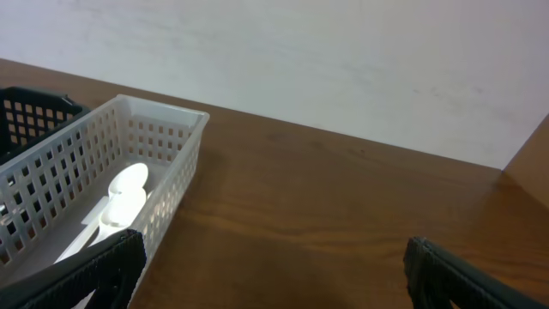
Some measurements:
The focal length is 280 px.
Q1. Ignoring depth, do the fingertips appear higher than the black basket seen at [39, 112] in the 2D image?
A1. no

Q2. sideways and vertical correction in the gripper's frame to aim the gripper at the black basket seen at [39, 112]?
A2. left by 29.2 centimeters; down by 2.5 centimeters

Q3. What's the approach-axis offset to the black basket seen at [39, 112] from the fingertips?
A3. roughly 26.0 centimeters

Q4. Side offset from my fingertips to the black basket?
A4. left by 29.2 centimeters

